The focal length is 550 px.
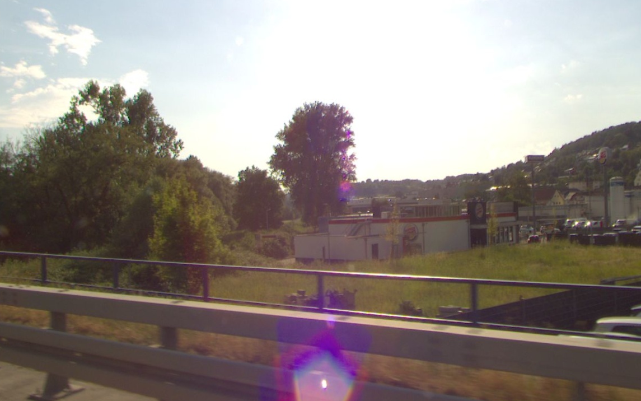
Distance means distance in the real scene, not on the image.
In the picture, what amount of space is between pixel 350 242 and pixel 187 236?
41071 millimetres

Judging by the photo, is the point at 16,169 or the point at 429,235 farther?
the point at 16,169

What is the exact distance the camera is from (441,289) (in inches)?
961

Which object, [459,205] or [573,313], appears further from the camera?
[459,205]

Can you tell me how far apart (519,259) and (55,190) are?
64.4 metres

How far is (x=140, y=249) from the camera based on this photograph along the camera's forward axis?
4883 cm

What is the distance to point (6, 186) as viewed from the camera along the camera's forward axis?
68.9 meters

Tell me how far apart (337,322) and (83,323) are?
1050cm

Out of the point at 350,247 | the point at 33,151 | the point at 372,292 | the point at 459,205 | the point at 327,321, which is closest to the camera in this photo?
the point at 327,321

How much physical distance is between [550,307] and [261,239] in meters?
56.8

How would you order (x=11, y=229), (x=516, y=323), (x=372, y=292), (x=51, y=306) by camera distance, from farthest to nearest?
1. (x=11, y=229)
2. (x=372, y=292)
3. (x=516, y=323)
4. (x=51, y=306)

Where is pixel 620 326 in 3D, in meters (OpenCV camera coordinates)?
(7.49, 3.04, 13.47)

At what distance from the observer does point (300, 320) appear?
15.2 m

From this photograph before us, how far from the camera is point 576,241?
6582 cm

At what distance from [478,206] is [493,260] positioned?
82.3ft

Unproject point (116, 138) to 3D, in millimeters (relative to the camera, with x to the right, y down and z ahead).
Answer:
(-27676, -8089, 75620)

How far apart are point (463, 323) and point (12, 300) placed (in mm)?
10393

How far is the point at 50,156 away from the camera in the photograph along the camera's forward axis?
7359 cm

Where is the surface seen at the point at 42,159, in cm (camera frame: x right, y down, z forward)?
(-3690, -512, 7422)

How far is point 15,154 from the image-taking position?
240ft

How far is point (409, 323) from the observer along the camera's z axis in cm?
1657

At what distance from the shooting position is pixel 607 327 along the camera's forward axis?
13.7m

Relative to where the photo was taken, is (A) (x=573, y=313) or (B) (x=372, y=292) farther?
(B) (x=372, y=292)
